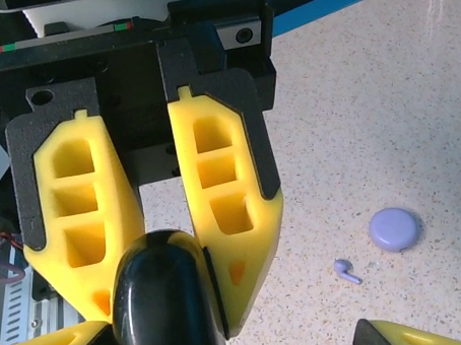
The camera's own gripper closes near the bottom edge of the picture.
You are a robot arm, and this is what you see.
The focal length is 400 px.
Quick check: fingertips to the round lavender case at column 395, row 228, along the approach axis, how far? around 28.7 centimetres
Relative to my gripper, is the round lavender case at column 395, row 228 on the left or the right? right
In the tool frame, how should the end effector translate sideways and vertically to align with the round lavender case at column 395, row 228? right 17.0 centimetres, down 14.4 centimetres
